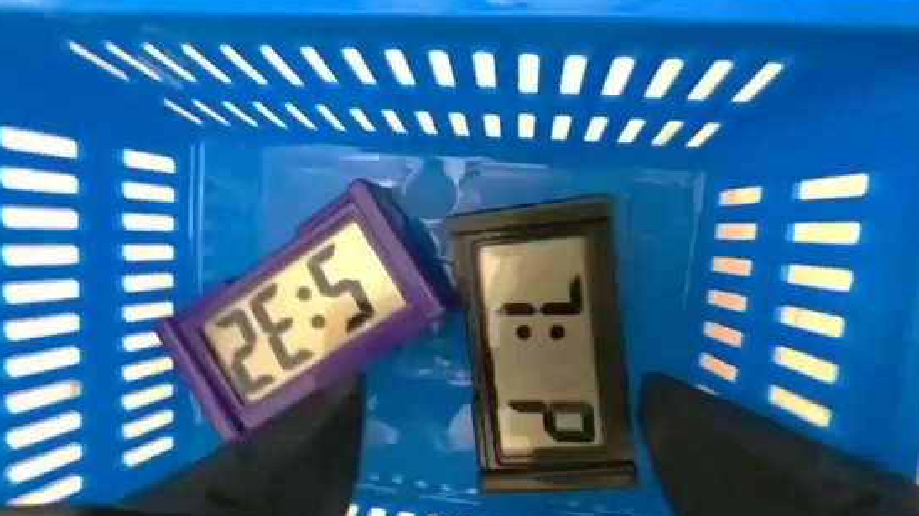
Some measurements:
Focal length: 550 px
Q1. To centre the blue slotted basket at (150, 121), which direction would be counterproductive to pan, right or left?
A1. right

Q2. Suppose the purple clock at (342, 295) gets packed so it sits right over the black clock at (534, 250). In the photo, does the purple clock at (342, 295) move right or left?
A2. right

Q3. Looking from the camera, where would a wedge on the purple clock at (342, 295) stop it from drifting sideways into the black clock at (534, 250), right or left?
A3. right

